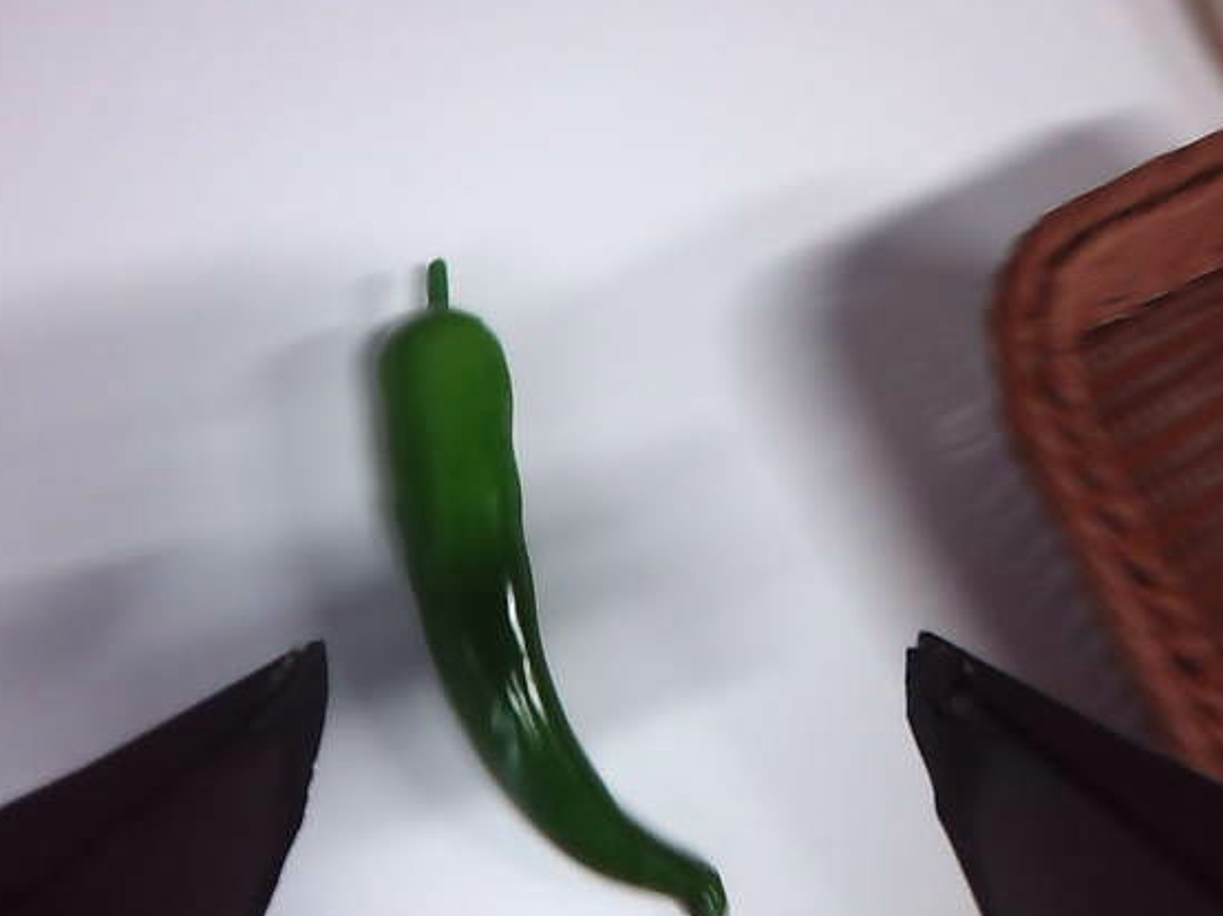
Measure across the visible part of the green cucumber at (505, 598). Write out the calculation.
Physical size ≈ 14.7 cm
Opposite edges: (393, 324), (623, 883)
Size in pixels = √((623 − 393)² + (883 − 324)²) = 604 px
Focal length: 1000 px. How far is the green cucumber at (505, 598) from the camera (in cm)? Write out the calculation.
Distance from the camera = focal length × physical size ÷ size in pixels = 1000 × 14.7 ÷ 604 = 24.3 cm
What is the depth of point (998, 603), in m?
0.300
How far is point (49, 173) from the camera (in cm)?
25.5
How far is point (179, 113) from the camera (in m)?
0.271
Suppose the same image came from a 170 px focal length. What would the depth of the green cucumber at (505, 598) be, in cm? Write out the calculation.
Distance from the camera = focal length × physical size ÷ size in pixels = 170 × 14.7 ÷ 604 = 4.1 cm
